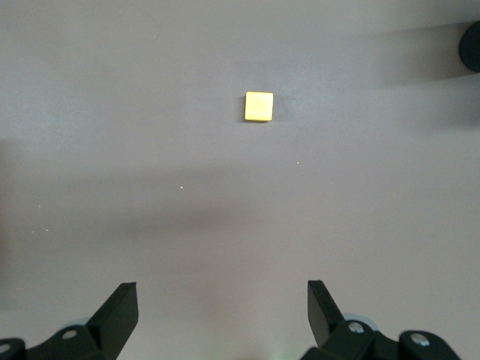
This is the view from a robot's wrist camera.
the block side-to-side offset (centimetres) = right: 4.6
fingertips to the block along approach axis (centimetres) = 39.4
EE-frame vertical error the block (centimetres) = up: 15.3
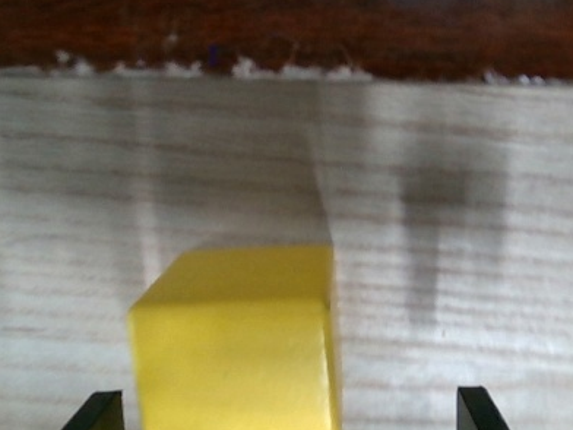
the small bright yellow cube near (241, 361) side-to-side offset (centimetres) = left: 0.9
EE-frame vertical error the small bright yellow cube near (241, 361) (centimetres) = up: 2.5
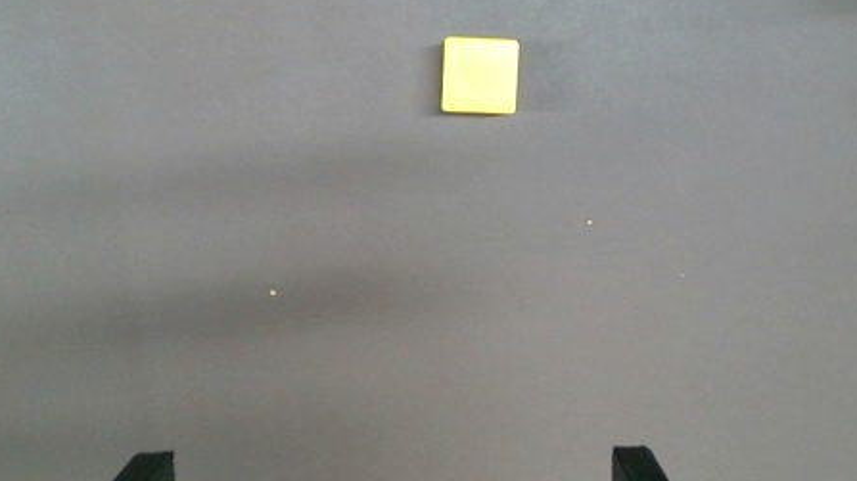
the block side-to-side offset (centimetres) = right: 3.9
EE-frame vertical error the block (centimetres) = up: 9.7
